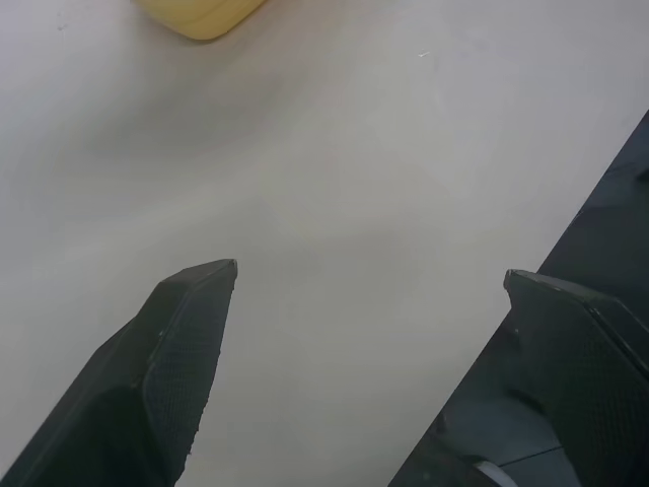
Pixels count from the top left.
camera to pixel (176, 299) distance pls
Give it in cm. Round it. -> The image puts pixel (176, 299) at a depth of 7 cm.
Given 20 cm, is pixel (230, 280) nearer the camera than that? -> Yes
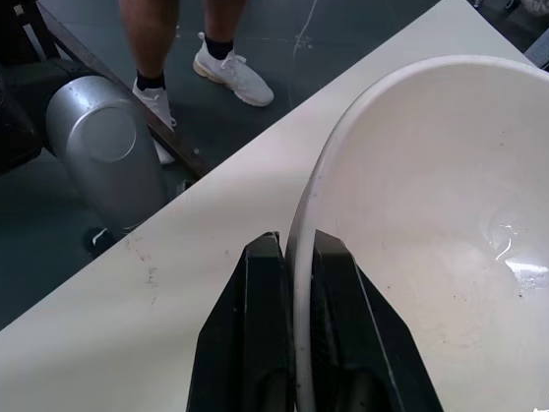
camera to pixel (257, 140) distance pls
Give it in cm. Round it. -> The image puts pixel (257, 140) at a depth of 31 cm.
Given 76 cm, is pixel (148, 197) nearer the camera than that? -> Yes
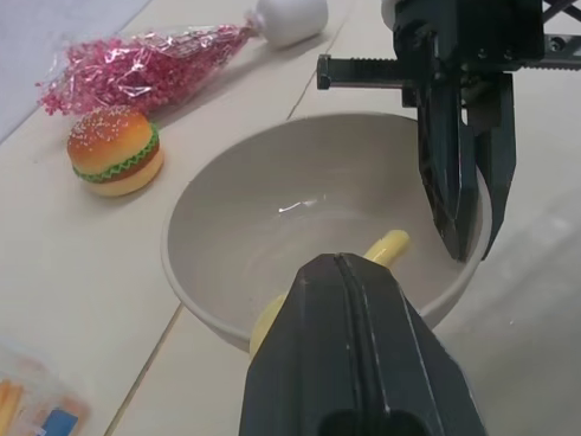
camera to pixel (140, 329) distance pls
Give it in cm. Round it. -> The image puts pixel (140, 329) at a depth of 35 cm.
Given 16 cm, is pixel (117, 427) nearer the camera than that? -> No
